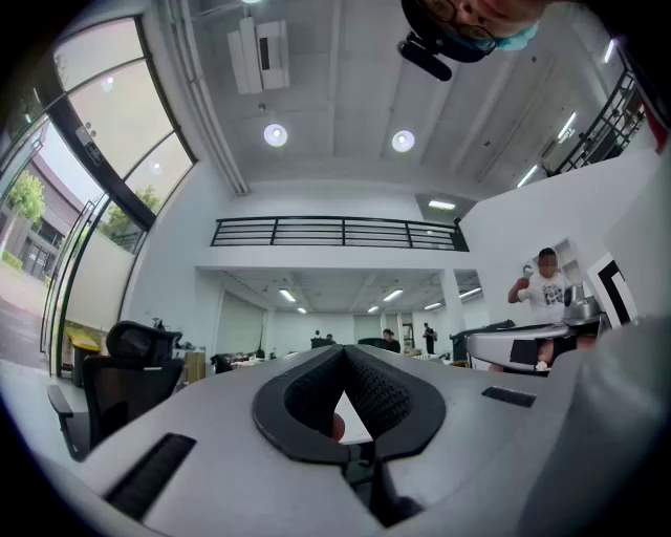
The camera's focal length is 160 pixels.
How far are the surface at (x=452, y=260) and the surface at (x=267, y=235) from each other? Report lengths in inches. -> 155.0 inches
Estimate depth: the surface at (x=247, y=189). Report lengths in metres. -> 3.668 metres
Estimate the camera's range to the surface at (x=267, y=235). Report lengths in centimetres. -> 316.9 centimetres
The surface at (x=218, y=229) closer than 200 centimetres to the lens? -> no
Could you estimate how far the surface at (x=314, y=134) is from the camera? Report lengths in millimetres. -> 3415 millimetres
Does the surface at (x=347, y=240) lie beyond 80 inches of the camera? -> yes
